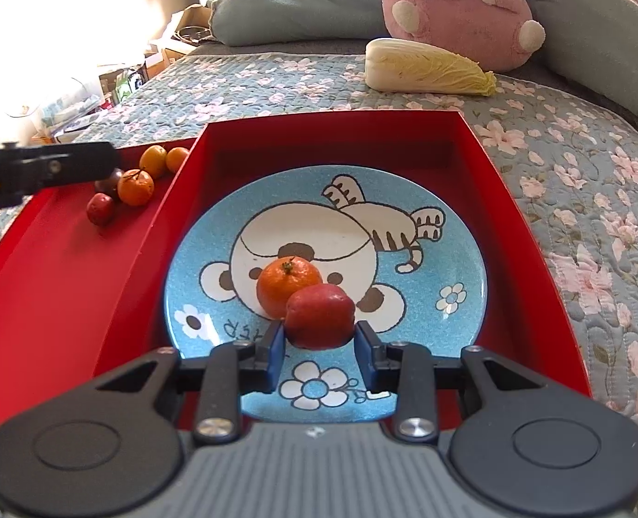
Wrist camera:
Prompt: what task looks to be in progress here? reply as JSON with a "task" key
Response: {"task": "moving fruit between the red tray and the blue plate"}

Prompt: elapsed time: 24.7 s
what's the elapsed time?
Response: The elapsed time is 24.7 s.

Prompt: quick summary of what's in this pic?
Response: A black gripper holds a red fruit over a blue cartoon plate in a red divided tray, with more fruit to the left and a cabbage and a pink plush on the floral quilt behind.

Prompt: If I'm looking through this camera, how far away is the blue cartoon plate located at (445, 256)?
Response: 22.7 centimeters.

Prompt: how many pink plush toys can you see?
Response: There is one pink plush toy.

